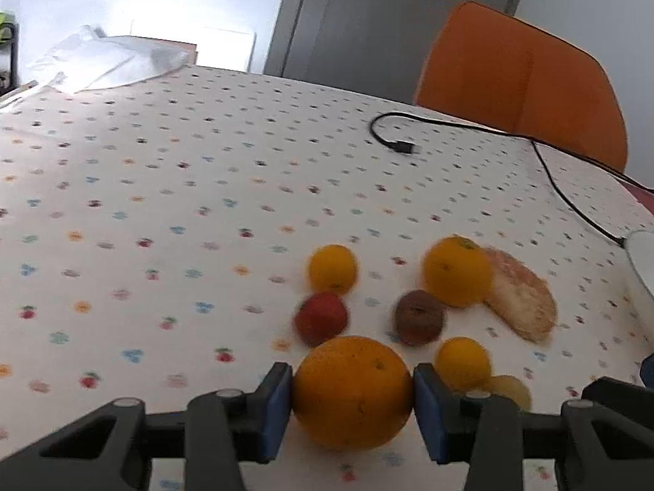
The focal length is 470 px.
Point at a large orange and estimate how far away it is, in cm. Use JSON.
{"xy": [352, 393], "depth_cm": 12.8}
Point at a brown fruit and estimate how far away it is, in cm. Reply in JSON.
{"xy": [419, 318], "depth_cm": 21.3}
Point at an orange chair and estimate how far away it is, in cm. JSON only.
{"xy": [525, 88], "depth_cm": 79.6}
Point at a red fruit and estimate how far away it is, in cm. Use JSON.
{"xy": [322, 319], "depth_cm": 19.2}
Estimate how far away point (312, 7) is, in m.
1.48
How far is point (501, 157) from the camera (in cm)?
50.0
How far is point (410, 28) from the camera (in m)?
1.59
